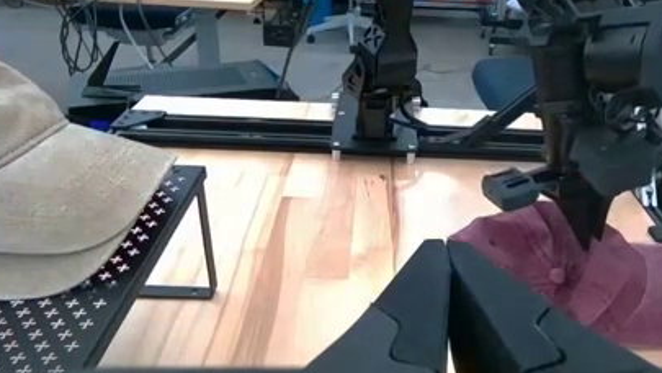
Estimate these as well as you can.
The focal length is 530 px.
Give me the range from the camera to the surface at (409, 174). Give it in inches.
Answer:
28.9 in.
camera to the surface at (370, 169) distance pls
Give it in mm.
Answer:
747 mm.
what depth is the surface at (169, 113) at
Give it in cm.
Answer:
87.2 cm.
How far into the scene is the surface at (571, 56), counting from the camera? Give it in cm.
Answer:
40.1 cm.
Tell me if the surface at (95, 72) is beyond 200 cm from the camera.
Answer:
No.
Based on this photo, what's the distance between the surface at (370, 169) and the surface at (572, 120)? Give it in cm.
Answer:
36.0 cm.
